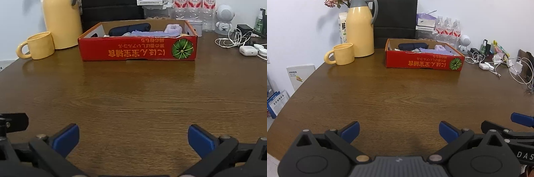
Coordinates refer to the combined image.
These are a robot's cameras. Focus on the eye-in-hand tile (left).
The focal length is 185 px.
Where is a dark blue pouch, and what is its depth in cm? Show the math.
Location: (129, 28)
Edge pixels: (108, 33), (150, 26)
Size in the image = √((150 - 108)² + (33 - 26)²) = 43 px
Real size ≈ 14.3 cm
Depth = focal length · real size / size in the image = 185 · 14.3 / 43 = 61.5 cm
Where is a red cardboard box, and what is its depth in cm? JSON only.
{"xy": [139, 50], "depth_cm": 48.2}
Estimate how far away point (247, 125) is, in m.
0.258
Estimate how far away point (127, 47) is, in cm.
48.0
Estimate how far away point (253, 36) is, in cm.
67.4
